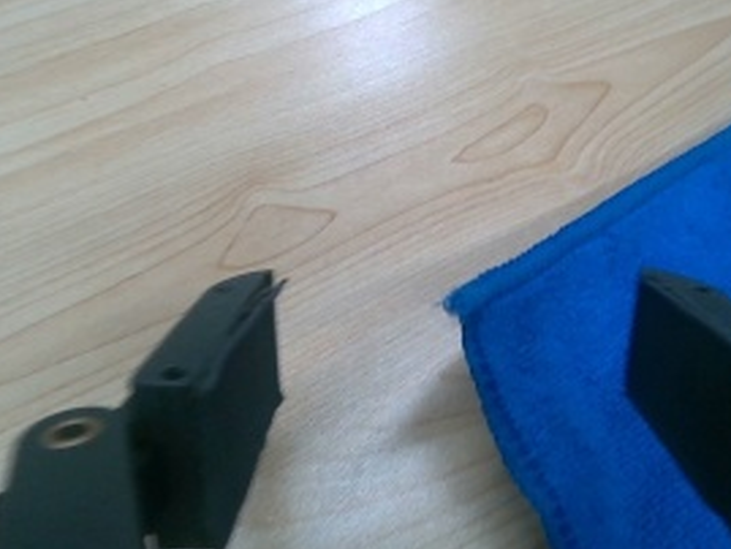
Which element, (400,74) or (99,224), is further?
(400,74)

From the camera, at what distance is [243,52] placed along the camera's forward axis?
18.0 centimetres

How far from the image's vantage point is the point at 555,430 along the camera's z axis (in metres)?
0.12

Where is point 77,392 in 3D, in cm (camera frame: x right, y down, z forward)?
(-6.0, 2.5, 12.4)

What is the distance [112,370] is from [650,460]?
4.29 inches

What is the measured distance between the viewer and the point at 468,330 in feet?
0.43

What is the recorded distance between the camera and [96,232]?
0.14 metres

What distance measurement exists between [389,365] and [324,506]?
32mm

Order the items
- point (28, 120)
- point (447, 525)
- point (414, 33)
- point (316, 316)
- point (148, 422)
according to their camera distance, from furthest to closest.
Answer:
point (414, 33) > point (28, 120) > point (316, 316) > point (447, 525) > point (148, 422)

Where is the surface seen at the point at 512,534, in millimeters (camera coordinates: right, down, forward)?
(29, 51, 114)

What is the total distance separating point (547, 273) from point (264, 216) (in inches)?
2.79

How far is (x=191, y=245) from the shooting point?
144 mm

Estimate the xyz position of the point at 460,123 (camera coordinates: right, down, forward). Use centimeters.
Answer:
(2.8, -4.4, 16.9)

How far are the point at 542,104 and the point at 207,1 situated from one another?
11.1cm

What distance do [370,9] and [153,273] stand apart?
0.375ft

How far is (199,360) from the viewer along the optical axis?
0.234ft

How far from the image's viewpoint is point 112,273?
0.14m

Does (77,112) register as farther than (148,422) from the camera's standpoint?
Yes

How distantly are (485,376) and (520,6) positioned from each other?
5.41 inches

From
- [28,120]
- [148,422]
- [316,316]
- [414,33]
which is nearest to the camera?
[148,422]

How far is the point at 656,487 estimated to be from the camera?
10.5 cm

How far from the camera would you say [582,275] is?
5.36 inches
